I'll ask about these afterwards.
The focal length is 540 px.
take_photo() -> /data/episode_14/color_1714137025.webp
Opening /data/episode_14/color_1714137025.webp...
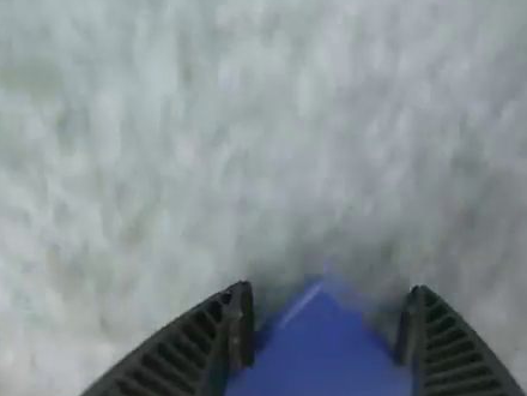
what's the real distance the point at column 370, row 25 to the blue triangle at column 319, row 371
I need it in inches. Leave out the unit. 3.1
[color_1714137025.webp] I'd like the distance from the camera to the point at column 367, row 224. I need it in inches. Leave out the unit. 4.9
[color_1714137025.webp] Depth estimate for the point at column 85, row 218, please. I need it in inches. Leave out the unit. 4.8
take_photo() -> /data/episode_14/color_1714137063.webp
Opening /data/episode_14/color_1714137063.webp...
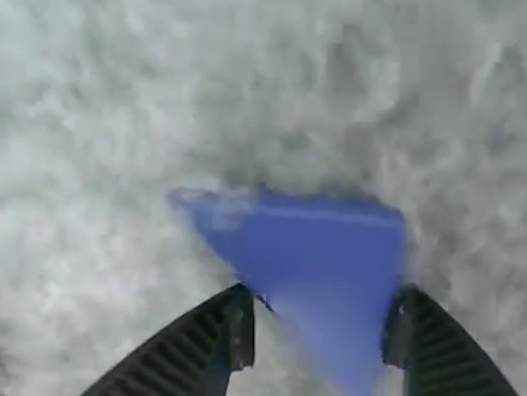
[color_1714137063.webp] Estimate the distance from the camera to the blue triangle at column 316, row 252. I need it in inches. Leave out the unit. 4.6
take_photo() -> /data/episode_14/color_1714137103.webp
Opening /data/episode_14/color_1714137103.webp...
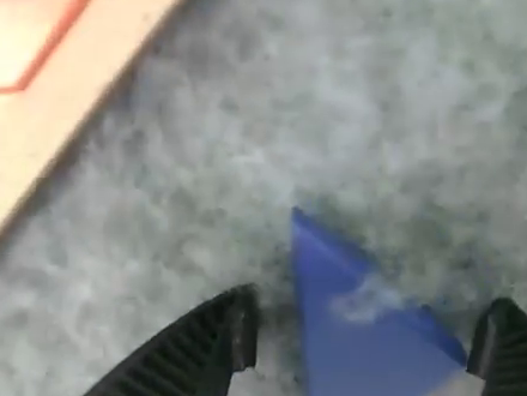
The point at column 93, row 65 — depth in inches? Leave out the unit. 3.5
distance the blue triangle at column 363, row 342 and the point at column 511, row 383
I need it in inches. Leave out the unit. 1.2
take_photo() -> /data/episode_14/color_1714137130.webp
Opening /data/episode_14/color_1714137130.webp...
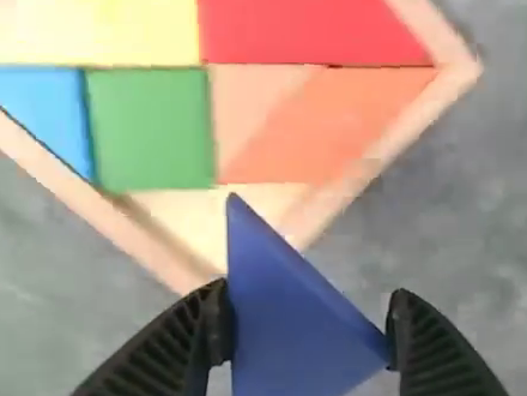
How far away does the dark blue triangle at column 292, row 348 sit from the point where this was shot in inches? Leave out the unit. 4.8
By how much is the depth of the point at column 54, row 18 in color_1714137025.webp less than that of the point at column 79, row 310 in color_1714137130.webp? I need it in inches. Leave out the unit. 3.1
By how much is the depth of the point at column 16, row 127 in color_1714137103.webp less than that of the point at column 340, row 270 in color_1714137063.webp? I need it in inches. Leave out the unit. 0.9
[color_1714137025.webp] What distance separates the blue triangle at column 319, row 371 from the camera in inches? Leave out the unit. 4.7
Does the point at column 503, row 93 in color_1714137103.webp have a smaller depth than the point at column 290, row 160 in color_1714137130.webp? yes
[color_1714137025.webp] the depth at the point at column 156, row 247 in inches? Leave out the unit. 4.8
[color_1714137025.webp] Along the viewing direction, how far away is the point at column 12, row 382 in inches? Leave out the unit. 4.9
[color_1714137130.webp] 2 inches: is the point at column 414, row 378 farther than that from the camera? yes
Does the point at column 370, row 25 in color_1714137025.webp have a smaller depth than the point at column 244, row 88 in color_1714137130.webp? yes
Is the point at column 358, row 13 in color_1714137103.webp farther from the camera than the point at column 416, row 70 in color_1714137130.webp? no
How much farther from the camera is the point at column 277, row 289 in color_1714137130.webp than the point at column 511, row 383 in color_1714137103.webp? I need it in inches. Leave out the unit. 1.1
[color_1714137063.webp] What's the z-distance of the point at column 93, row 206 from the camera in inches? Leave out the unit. 4.9
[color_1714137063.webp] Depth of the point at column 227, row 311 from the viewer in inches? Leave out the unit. 4.5
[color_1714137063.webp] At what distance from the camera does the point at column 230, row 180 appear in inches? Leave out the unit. 4.7
